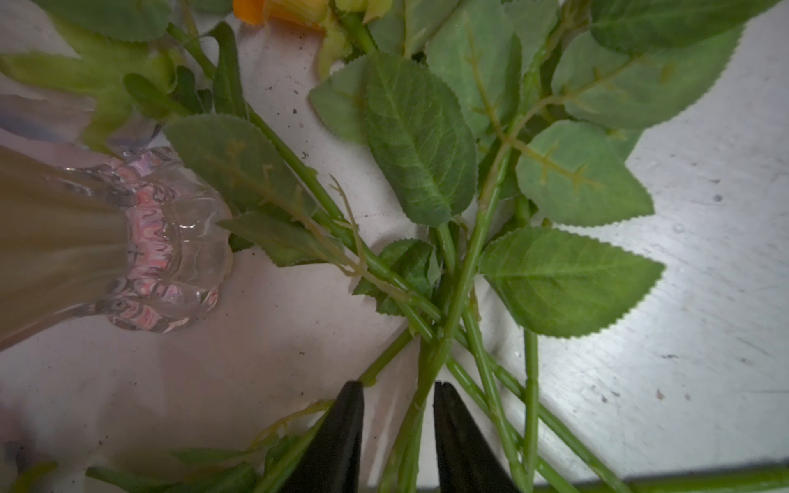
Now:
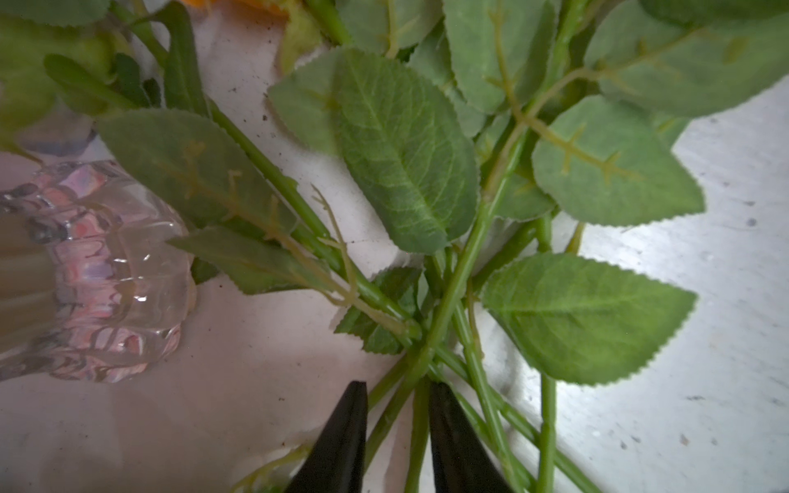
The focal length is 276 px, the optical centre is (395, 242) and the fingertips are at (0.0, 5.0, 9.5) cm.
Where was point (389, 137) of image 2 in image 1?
[405, 124]
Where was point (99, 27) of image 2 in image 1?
[160, 45]
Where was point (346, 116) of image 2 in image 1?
[371, 107]
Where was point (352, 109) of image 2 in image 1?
[376, 101]
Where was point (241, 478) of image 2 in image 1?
[266, 425]
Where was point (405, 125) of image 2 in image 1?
[418, 115]
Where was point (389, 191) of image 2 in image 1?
[404, 170]
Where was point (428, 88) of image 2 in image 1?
[438, 84]
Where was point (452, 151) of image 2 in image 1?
[456, 138]
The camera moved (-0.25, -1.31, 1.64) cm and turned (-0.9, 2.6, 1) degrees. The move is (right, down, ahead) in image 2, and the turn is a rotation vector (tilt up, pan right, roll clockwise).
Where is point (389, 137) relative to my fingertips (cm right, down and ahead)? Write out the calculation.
Match in image 1: (405, 124)
Lens distortion: small, but non-square pixels can throw off triangulation
Estimated depth: about 7.9 cm
Right of the camera: about -0.2 cm
Down from the camera: about -2.8 cm
From the fingertips = (right, down, depth) - fingertips = (-0.2, -2.8, 7.9) - (0.0, 5.0, 9.5) = (-0.2, -7.8, -1.6) cm
Between the fingers? no
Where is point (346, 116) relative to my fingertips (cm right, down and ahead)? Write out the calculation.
Match in image 1: (371, 107)
Lens distortion: small, but non-square pixels can throw off triangulation
Estimated depth: about 8.1 cm
Right of the camera: about -1.4 cm
Down from the camera: about -3.5 cm
From the fingertips = (right, down, depth) - fingertips = (-1.4, -3.5, 8.1) - (0.0, 5.0, 9.5) = (-1.4, -8.5, -1.4) cm
Between the fingers? no
